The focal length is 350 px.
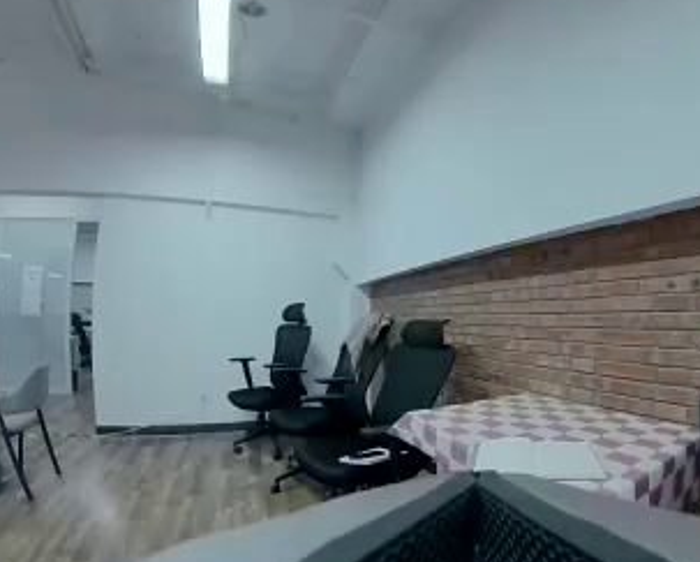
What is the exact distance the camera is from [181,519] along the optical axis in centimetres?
171.2

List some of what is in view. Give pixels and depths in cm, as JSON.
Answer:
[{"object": "notebook", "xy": [534, 459], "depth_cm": 67.1}]

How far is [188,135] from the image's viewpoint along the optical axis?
11.188ft

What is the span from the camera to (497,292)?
1.648 m

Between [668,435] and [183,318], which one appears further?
[183,318]

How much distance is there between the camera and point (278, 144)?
3631 millimetres

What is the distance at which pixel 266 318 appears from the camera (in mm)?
3447

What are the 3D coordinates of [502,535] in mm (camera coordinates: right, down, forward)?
(39, 75, 80)

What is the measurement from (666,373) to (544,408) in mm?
468

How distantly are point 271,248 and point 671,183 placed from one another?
3.279 metres

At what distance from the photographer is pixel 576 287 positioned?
3.787 ft

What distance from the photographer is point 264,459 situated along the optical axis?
8.579ft

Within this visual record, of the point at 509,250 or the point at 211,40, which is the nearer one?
the point at 509,250

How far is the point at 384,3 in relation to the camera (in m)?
2.102

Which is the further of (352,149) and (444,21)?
(352,149)

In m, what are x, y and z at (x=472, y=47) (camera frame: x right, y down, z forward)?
(0.635, -1.416, 1.791)

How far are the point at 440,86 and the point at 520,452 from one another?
2259mm

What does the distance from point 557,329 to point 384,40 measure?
2459 millimetres
